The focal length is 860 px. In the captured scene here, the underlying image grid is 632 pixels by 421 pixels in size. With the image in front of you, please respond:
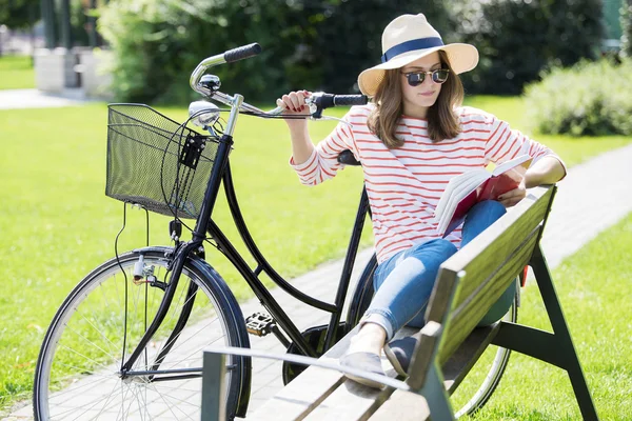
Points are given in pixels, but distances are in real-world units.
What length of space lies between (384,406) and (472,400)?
1438mm

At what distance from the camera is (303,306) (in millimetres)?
5387

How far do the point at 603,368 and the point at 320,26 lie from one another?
755 inches

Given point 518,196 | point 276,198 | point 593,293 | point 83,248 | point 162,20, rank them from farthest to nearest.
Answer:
1. point 162,20
2. point 276,198
3. point 83,248
4. point 593,293
5. point 518,196

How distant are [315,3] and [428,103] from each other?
63.1 feet

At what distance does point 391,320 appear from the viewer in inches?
101

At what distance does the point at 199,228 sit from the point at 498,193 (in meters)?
1.13

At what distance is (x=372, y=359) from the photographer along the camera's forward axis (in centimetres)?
240

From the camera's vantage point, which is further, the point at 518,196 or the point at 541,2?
the point at 541,2

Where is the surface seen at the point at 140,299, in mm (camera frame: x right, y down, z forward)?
(-1097, 557, 5371)

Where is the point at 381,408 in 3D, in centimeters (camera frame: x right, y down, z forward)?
(18, 55, 236)

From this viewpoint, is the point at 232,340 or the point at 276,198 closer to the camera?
the point at 232,340

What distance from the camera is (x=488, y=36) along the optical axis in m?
25.6

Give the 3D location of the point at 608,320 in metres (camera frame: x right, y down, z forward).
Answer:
(1.68, 0.63, 4.95)

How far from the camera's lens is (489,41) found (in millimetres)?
25609

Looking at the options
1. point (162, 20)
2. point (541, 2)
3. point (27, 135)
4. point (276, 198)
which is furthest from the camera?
point (541, 2)

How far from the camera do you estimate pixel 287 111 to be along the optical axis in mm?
3150

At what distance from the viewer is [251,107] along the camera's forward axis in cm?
304

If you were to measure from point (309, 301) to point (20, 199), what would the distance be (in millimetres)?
6454

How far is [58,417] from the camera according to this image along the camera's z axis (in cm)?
351

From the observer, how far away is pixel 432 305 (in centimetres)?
196

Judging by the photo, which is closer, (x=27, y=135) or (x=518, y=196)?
(x=518, y=196)

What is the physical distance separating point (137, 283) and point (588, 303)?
3295 millimetres
